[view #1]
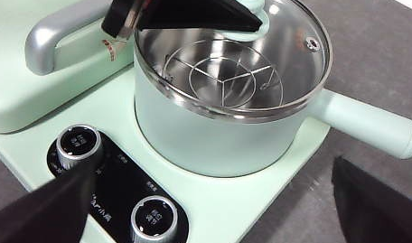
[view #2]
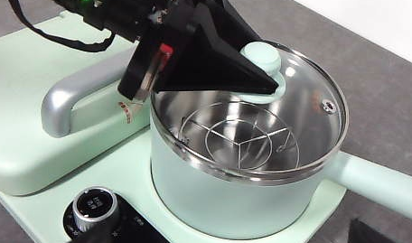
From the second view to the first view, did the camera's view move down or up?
Down
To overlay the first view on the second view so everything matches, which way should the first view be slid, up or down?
Down
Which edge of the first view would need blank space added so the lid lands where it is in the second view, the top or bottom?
Top
